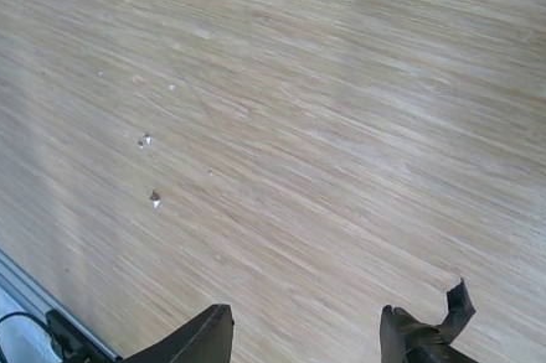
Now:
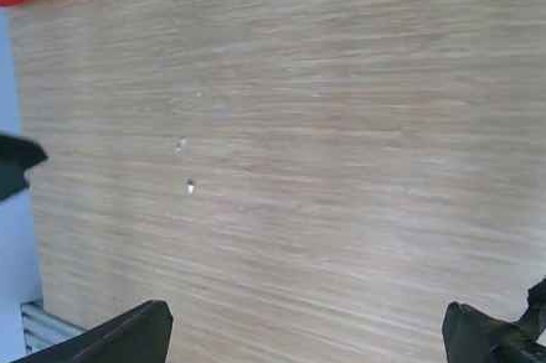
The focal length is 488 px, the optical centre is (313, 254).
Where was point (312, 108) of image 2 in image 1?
[331, 183]
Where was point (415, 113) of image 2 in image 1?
[484, 264]
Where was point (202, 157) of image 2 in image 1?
[172, 173]
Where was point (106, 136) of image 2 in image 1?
[48, 84]
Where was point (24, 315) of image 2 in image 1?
out of view
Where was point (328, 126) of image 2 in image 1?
[350, 219]
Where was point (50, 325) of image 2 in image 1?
[0, 260]
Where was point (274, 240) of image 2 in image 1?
[256, 311]
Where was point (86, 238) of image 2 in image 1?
[32, 193]
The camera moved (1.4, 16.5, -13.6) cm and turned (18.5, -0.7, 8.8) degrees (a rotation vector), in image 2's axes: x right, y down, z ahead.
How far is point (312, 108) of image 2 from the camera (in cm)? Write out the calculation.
In image 1: (331, 183)
Lens distortion: small
Without the rotation = (331, 183) rotated by (-18.5, 0.7, -8.8) degrees = (338, 339)
Disparity in y = 339 − 108 = 231 px
Pixels from centre = 339 − 254 = 85 px
Depth = (focal length × move down − pixels from centre × move ahead) ÷ disparity = (488 × 16.5 − 85 × (-13.6)) ÷ 231 = (8052 − (-1156)) ÷ 231 = 9208 ÷ 231 = 39.9 cm
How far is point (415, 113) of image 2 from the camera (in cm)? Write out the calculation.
In image 1: (484, 264)
Lens distortion: small
Without the rotation = (484, 264) rotated by (-18.5, 0.7, -8.8) degrees = (512, 399)
Disparity in y = 399 − 113 = 286 px
Pixels from centre = 399 − 254 = 145 px
Depth = (focal length × move down − pixels from centre × move ahead) ÷ disparity = (488 × 16.5 − 145 × (-13.6)) ÷ 286 = (8052 − (-1972)) ÷ 286 = 10024 ÷ 286 = 35.0 cm
